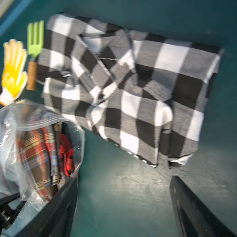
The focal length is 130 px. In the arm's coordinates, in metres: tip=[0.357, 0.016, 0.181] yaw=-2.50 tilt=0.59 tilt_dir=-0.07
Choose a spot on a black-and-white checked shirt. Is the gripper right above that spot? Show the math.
Black-and-white checked shirt: at (136, 92)
Spot straight below the gripper: (156, 142)
Error right in the picture ~ -0.037 m
Error up in the picture ~ 0.071 m
Picture right, in the arm's axes = (cos(yaw), sin(yaw)) = (cos(-2.50), sin(-2.50)) = (-0.801, -0.598)
Picture up, in the arm's axes = (-sin(yaw), cos(yaw)) = (0.598, -0.801)
Move = error right * picture right + error up * picture up = -0.037 * (-0.801, -0.598) + 0.071 * (0.598, -0.801) = (0.072, -0.035) m
New position = tip + move = (0.357, 0.016) + (0.072, -0.035) = (0.429, -0.019) m
Length of the move = sqrt(0.072**2 + (-0.035)**2) = 0.080 m
Lined up (within 0.02 m)? 0.080 >= 0.02, so no
